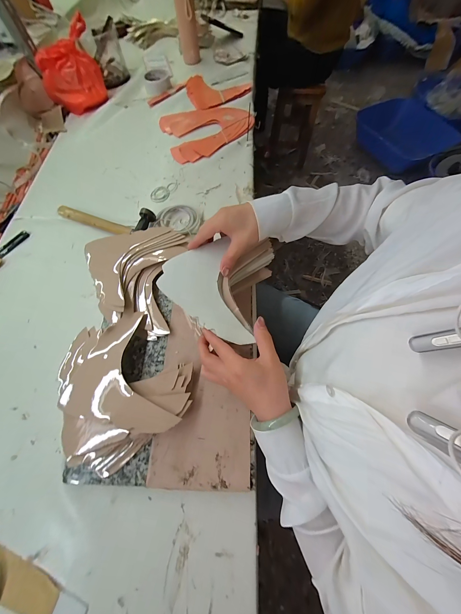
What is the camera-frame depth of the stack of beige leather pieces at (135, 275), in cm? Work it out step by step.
Edge pixels: (149, 228), (149, 339)
Real size across the view ≈ 21.4 cm
Size in the image = 339 - 228 = 111 px
Focal length ≈ 220 px
Distance from the camera = focal length · real size / size in the image = 220 · 21.4 / 111 = 42.4 cm
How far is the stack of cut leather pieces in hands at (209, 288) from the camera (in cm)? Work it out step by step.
Edge pixels: (163, 265), (268, 265)
Real size across the view ≈ 18.2 cm
Size in the image = 268 - 163 = 105 px
Distance from the camera = focal length · real size / size in the image = 220 · 18.2 / 105 = 38.1 cm
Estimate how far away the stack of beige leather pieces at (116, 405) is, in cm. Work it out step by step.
Edge pixels: (123, 314), (122, 466)
Real size across the view ≈ 23.8 cm
Size in the image = √((123 - 122)² + (466 - 314)²) = 152 px
Distance from the camera = focal length · real size / size in the image = 220 · 23.8 / 152 = 34.4 cm
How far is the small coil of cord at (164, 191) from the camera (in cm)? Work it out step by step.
Edge pixels: (150, 195), (178, 186)
Real size across the view ≈ 7.7 cm
Size in the image = √((178 - 150)² + (195 - 186)²) = 29 px
Distance from the camera = focal length · real size / size in the image = 220 · 7.7 / 29 = 58.4 cm
